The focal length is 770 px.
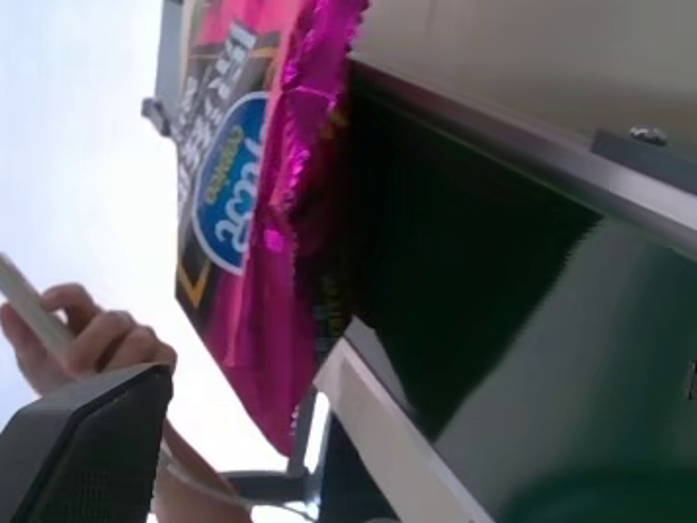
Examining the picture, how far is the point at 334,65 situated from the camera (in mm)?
212

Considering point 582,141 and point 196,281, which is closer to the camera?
point 582,141

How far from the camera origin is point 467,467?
20.7 centimetres

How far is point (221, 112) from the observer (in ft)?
0.84

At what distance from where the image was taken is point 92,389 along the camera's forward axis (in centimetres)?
8.8

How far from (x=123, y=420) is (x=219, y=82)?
7.68 inches

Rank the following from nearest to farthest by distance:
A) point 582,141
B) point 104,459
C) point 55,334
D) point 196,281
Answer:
point 104,459 < point 582,141 < point 196,281 < point 55,334

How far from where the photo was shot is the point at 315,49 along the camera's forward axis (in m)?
0.21

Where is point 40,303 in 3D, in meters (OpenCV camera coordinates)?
(-0.190, 0.026, 0.471)

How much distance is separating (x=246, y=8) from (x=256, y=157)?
52 mm

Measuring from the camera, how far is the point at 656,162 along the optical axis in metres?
0.14

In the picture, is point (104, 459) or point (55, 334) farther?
point (55, 334)

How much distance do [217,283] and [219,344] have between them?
21mm

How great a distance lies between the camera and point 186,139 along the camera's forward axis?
0.950 feet

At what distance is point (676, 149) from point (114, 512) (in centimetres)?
11.9

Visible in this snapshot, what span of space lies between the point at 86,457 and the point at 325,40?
0.16 m

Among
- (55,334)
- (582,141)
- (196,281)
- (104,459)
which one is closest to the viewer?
(104,459)

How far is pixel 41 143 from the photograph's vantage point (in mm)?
957

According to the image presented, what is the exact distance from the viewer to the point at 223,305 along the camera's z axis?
255 millimetres

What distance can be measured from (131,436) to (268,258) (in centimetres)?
14.9

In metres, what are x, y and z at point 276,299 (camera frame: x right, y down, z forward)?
(-0.023, 0.012, 0.242)

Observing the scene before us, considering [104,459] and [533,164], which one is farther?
[533,164]

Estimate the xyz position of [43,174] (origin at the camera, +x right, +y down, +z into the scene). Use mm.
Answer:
(-382, -108, 970)
